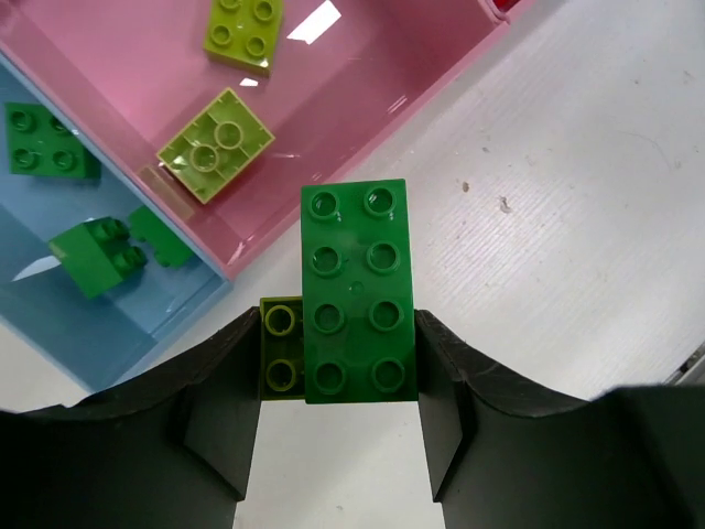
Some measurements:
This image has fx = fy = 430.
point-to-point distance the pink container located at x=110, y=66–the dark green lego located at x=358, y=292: 7.1 inches
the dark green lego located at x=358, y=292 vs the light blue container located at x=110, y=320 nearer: the dark green lego
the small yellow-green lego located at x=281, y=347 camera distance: 5.2 inches
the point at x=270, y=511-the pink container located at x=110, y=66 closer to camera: the pink container located at x=110, y=66
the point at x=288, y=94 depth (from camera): 8.8 inches
